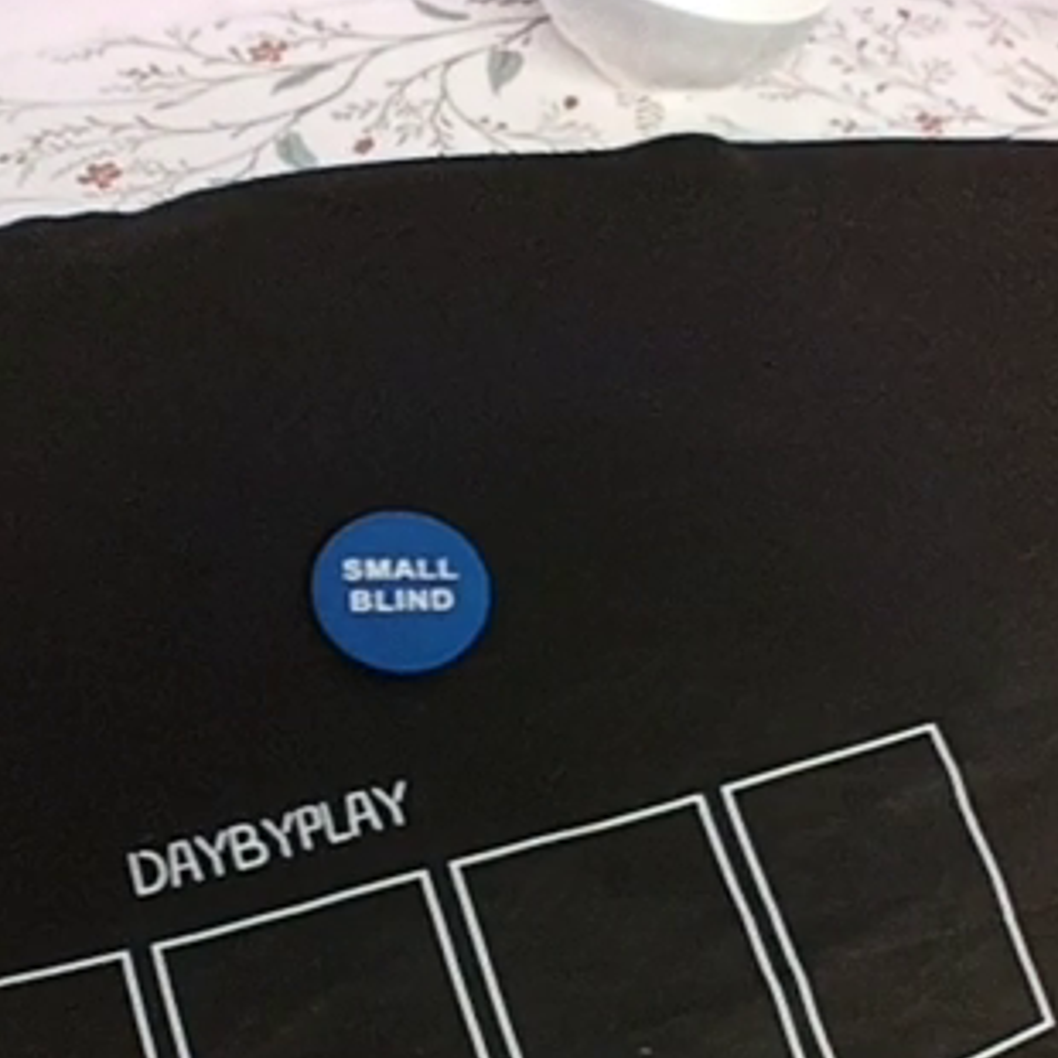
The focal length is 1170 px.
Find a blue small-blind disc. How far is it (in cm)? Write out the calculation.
Position in the image: (401, 581)
Edges: (312, 593), (489, 593)
Apparent size = 489 - 312 = 177 px
True size ≈ 4.9 cm
Distance = focal length · true size / apparent size = 1170 · 4.9 / 177 = 32.4 cm
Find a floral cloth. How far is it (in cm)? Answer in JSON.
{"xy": [127, 121], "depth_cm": 36.9}
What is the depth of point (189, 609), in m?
0.301
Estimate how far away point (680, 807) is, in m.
0.309
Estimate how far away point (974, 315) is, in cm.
40.8
